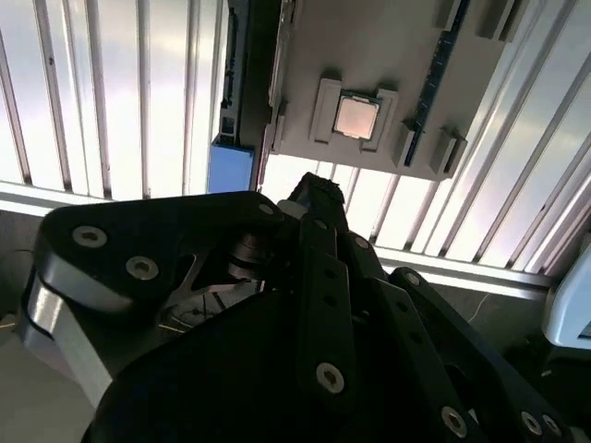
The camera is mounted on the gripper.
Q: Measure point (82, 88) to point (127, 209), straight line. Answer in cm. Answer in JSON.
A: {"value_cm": 30.1}
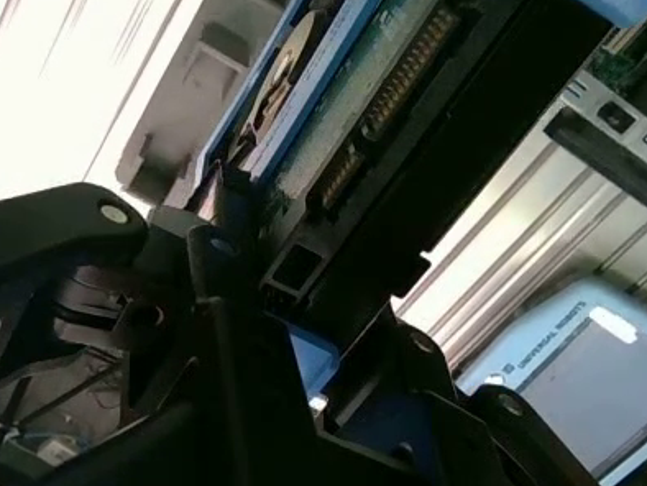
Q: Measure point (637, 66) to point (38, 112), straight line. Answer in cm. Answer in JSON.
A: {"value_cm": 44.0}
